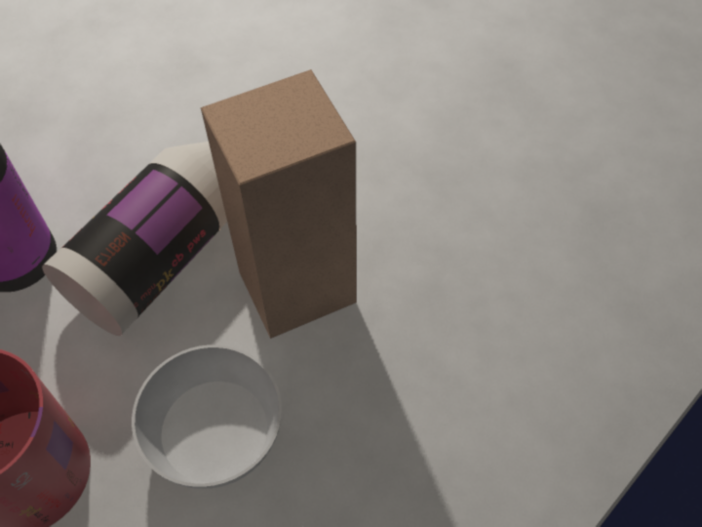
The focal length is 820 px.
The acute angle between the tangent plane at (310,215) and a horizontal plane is 90°.
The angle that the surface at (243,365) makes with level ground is 74°.
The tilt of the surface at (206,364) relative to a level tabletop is 71°.
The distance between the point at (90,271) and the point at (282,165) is 16.5 cm.
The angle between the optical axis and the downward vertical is 32°.
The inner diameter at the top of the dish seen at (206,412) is 8.5 cm.
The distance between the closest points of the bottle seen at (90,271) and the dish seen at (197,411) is 3.9 cm.
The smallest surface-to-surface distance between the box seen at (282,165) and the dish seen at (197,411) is 2.8 cm.
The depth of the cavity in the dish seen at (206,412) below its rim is 3.0 cm.
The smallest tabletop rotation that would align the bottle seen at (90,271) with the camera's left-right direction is 55°.
